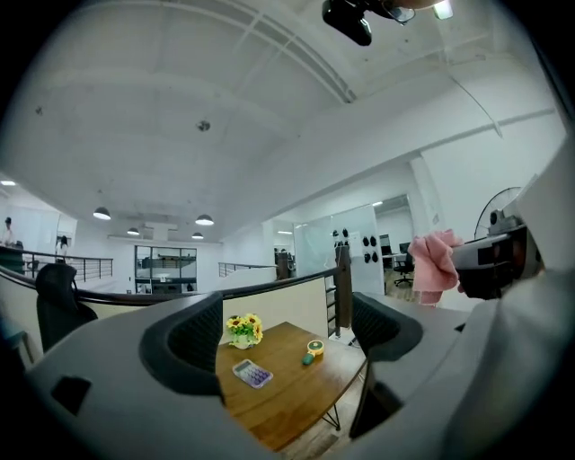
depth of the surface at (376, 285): 2.85 metres.
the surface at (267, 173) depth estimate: 3.16 metres.
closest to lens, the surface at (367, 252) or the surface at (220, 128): The surface at (220, 128).
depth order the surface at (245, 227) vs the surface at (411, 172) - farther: The surface at (245, 227).
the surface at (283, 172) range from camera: 2.71 metres.
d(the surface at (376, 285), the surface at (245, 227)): 3.94 metres.
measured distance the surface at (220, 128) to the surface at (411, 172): 4.10 metres.
